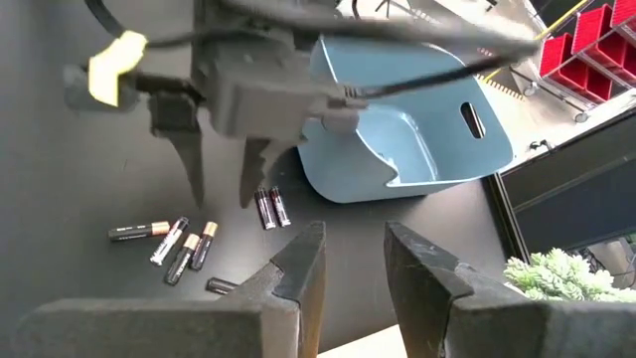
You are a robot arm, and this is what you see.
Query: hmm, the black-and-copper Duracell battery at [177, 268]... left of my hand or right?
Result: Pretty sure it's left.
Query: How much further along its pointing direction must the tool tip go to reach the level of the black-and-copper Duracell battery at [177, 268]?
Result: 12.3 centimeters forward.
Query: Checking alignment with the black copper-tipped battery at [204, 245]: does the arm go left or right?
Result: left
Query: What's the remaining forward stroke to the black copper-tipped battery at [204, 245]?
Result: Estimated 14.6 centimeters.
